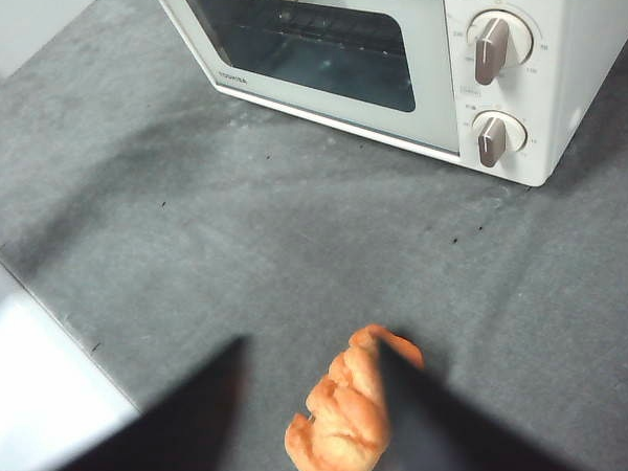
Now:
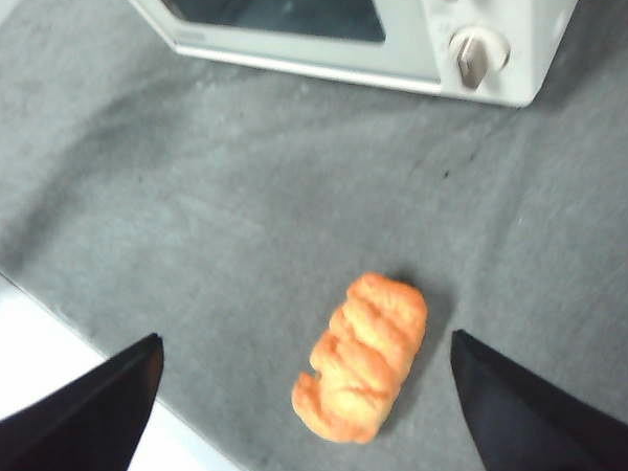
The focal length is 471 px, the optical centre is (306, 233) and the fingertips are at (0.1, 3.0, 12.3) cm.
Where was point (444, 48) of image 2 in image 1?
[467, 125]
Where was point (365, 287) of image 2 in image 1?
[368, 337]
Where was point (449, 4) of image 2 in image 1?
[478, 88]
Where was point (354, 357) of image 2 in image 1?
[349, 404]
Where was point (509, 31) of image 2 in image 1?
[530, 118]
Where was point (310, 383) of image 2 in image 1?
[303, 425]
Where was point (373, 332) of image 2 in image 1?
[371, 383]
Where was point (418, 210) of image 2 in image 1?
[424, 271]
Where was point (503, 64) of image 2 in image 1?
[521, 146]
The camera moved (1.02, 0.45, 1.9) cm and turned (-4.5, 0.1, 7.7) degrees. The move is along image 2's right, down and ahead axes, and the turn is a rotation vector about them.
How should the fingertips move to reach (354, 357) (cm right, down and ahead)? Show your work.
In image 1: (349, 404)
Lens distortion: small
With the camera's turn undone = (349, 404) rotated by (4.5, -0.1, -7.7) degrees = (367, 356)
Disparity in x = 367 - 354 = 13 px
Pixels from centre = 367 - 306 = 61 px
Depth = (focal length * move right - pixels from centre * move ahead) / disparity = (471 * 1.02 - 61 * 1.9) / 13 = (480.42 - 115.9) / 13 = 364.52 / 13 = 28.0 cm
Right of the camera = (x - centre x) * depth / focal length = (354 - 306) * 28.0 / 471 = 2.9 cm
Down from the camera = (y - centre y) * depth / focal length = (357 - 233) * 28.0 / 471 = 7.4 cm
Offset = (right, down, depth) - fingertips = (2.9, 7.4, 28.0) - (0.1, 3.0, 12.3) = (2.8, 4.4, 15.7) cm
Between the fingers? no
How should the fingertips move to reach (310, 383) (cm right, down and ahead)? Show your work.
In image 1: (303, 425)
Lens distortion: small
With the camera's turn undone = (303, 425) rotated by (4.5, -0.1, -7.7) degrees = (325, 382)
Disparity in x = 325 - 310 = 15 px
Pixels from centre = 325 - 306 = 19 px
Depth = (focal length * move right - pixels from centre * move ahead) / disparity = (471 * 1.02 - 19 * 1.9) / 15 = (480.42 - 36.1) / 15 = 444.32 / 15 = 29.6 cm
Right of the camera = (x - centre x) * depth / focal length = (310 - 306) * 29.6 / 471 = 0.3 cm
Down from the camera = (y - centre y) * depth / focal length = (383 - 233) * 29.6 / 471 = 9.4 cm
Offset = (right, down, depth) - fingertips = (0.3, 9.4, 29.6) - (0.1, 3.0, 12.3) = (0.2, 6.4, 17.3) cm
Between the fingers? no
